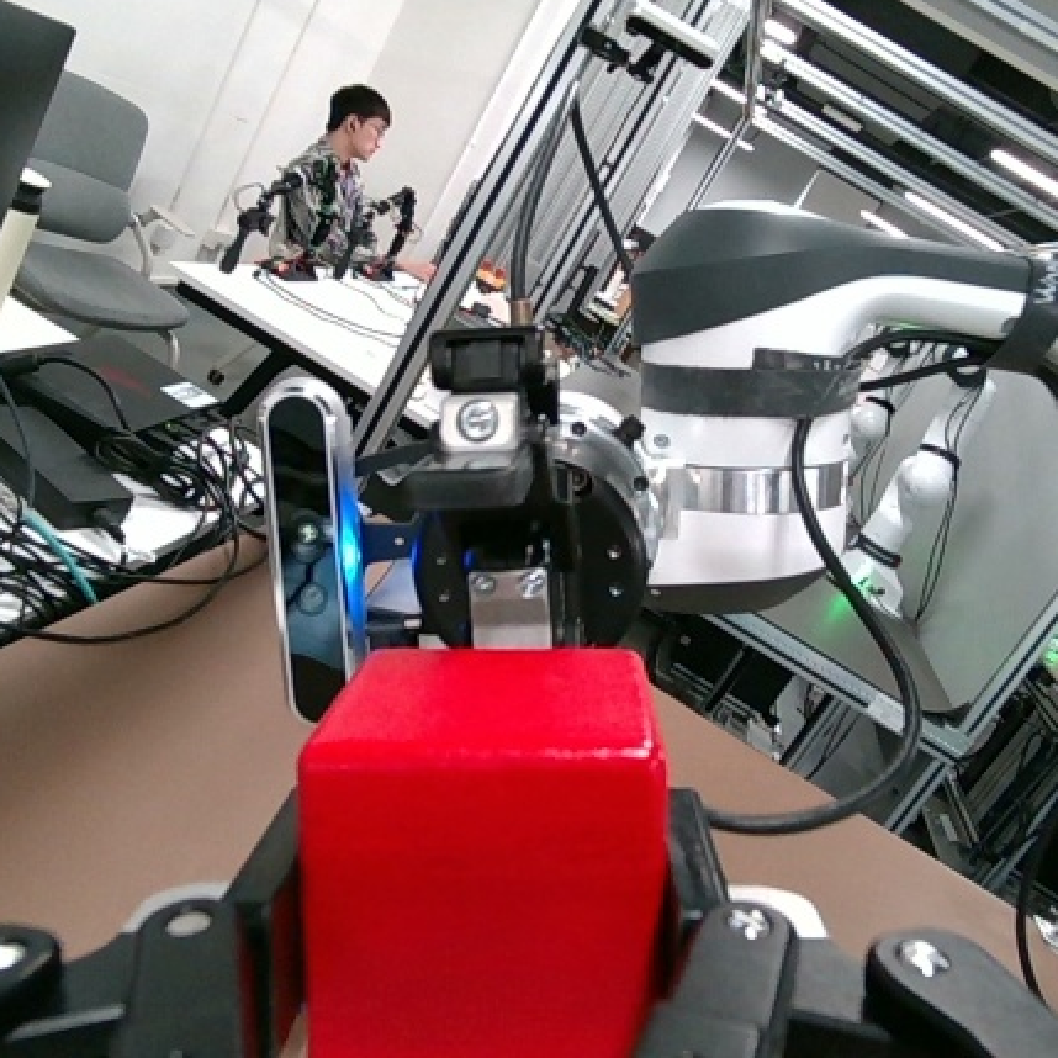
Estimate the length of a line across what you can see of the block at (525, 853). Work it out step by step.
Real size ≈ 5.0 cm
Endpoints: (299, 853), (667, 853)
Apparent size = 667 - 299 = 368 px
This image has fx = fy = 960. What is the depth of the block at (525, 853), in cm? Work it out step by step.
Depth = focal length · real size / apparent size = 960 · 5.0 / 368 = 13.0 cm
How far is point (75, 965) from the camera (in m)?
0.116
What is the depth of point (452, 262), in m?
1.289
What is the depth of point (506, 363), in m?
0.295
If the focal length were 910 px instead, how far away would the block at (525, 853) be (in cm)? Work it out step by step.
Depth = focal length · real size / apparent size = 910 · 5.0 / 368 = 12.4 cm
